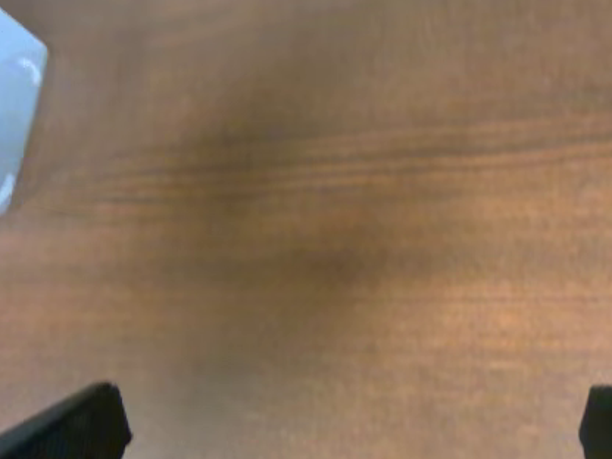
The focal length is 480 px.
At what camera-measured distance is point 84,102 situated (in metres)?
0.410

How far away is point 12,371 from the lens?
0.349m

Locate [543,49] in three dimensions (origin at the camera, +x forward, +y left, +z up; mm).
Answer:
(259, -135, 102)

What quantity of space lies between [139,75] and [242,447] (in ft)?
0.958

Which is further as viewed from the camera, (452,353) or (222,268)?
(222,268)

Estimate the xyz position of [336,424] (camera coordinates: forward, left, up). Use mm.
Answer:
(245, -16, -101)

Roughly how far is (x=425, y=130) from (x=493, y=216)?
6.6cm

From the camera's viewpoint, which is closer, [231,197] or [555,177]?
[555,177]

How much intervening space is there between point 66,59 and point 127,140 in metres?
0.130

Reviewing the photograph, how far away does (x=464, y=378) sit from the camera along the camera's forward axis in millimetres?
226

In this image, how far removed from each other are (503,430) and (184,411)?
0.177 meters

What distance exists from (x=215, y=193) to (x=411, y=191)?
132 millimetres

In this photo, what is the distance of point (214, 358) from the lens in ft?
0.938

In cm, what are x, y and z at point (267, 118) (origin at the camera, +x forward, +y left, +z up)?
(32.5, 2.5, 7.5)

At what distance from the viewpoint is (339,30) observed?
32.4 cm

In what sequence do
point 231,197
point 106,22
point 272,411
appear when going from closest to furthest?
point 272,411
point 231,197
point 106,22

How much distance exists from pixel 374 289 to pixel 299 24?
0.201 metres

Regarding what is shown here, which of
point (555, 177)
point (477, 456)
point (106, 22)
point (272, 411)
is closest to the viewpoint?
point (477, 456)

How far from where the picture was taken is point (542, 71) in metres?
0.255

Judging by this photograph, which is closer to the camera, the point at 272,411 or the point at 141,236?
the point at 272,411

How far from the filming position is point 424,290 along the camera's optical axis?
24.6cm

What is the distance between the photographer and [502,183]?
0.806 feet

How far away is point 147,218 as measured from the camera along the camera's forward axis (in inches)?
13.42
